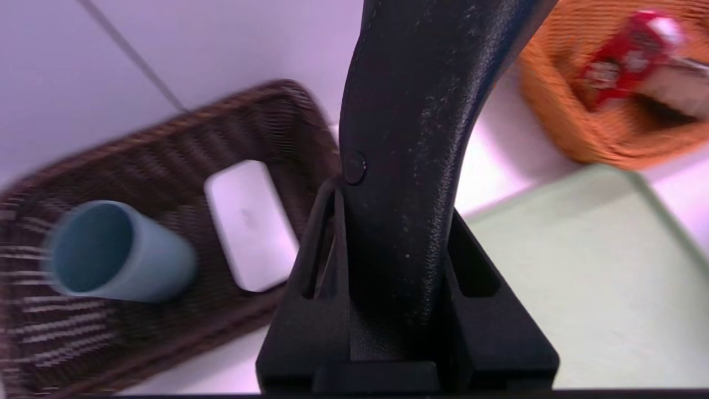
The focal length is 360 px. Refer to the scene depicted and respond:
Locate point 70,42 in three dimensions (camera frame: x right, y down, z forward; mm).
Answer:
(-189, -106, 235)

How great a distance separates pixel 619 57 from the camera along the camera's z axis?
1.158ft

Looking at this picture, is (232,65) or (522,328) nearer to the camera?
(522,328)

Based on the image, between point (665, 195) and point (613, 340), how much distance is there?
0.553 ft

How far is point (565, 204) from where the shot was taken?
1.230 feet

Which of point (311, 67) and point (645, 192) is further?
point (645, 192)

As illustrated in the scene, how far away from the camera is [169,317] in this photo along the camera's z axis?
36.0 centimetres

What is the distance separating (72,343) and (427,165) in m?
0.37

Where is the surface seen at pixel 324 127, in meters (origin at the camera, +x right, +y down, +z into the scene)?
(-0.026, -0.065, 0.316)

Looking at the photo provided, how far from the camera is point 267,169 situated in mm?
408

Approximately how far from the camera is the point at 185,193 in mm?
387

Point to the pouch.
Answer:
(410, 127)

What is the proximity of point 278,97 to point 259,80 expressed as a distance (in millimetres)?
22

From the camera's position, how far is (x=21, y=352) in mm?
273

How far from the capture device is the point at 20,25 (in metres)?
0.22

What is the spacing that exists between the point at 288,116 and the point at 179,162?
0.12 meters

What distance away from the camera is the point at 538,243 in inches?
14.29

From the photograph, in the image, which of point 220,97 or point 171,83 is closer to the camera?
point 171,83
